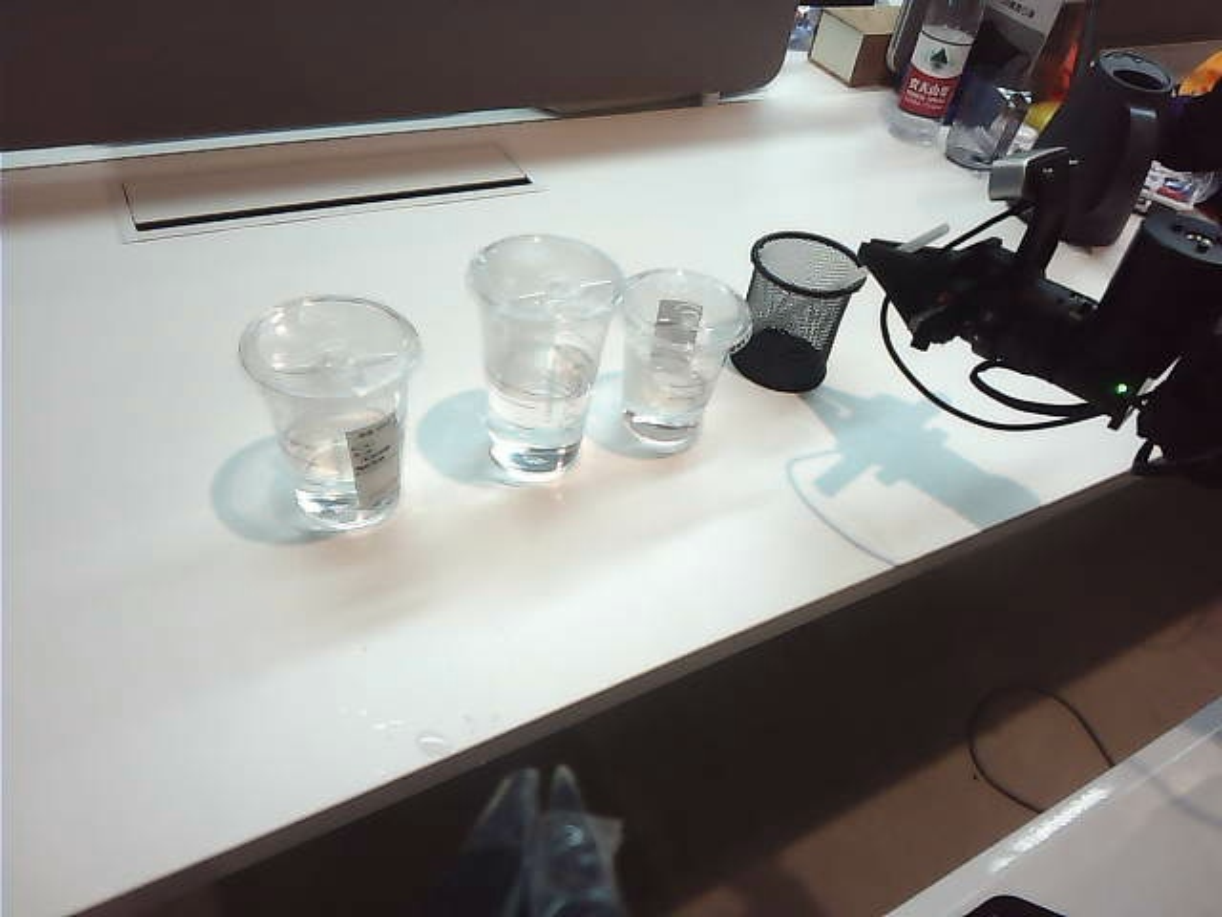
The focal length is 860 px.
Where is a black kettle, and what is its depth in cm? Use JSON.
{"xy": [1110, 115], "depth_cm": 92.2}
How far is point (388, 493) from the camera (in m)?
0.548
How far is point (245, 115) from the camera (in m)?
0.865
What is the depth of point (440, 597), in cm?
52.4
